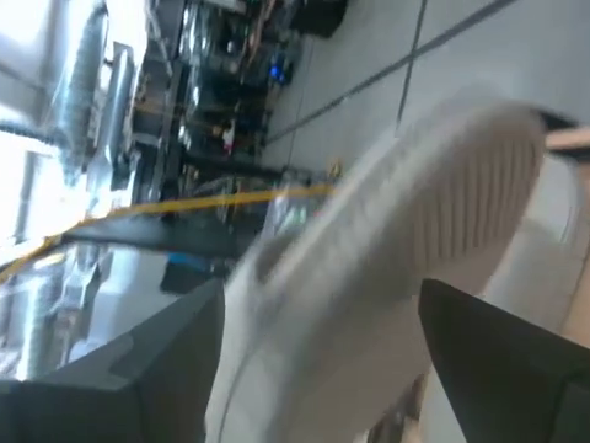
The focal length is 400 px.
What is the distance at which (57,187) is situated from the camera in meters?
4.34

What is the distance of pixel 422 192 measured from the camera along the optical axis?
3.74 inches

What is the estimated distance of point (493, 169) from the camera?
0.11 metres

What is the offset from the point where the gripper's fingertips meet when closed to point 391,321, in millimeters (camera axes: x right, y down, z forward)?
(18, 9, 3)

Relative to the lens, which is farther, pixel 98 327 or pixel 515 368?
pixel 98 327

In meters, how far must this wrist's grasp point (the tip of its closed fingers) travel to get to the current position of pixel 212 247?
0.79

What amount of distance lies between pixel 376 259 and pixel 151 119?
19.563ft

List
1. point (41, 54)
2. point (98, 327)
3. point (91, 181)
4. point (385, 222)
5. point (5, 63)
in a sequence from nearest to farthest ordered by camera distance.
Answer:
point (385, 222)
point (5, 63)
point (41, 54)
point (91, 181)
point (98, 327)

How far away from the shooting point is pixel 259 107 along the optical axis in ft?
19.90

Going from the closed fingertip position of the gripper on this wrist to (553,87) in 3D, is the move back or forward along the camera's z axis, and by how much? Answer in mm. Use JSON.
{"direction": "forward", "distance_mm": 1428}

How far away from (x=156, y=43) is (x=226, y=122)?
4.579 feet

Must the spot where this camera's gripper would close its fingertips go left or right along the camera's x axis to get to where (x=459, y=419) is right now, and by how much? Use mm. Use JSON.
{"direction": "right", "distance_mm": 27}

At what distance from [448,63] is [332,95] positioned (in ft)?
6.46

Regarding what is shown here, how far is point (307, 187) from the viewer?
99.0 centimetres

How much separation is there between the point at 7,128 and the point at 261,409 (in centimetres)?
446.0

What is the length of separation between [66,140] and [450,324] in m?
5.15

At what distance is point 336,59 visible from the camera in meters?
4.27

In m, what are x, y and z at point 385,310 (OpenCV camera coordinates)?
(0.024, 0.024, 0.107)

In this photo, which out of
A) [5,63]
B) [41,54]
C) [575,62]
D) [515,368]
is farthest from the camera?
[41,54]

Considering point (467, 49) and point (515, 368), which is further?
point (467, 49)

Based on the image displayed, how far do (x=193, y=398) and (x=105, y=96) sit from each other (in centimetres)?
567.8

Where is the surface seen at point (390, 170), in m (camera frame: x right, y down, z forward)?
(0.023, -0.012, 0.097)

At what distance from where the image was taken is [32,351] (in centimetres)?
453.8

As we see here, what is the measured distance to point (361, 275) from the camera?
0.10 m

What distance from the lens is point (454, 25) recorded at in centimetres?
226.6

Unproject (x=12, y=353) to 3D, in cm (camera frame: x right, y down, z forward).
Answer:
(-309.8, 145.2, 427.7)

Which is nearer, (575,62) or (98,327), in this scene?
(575,62)
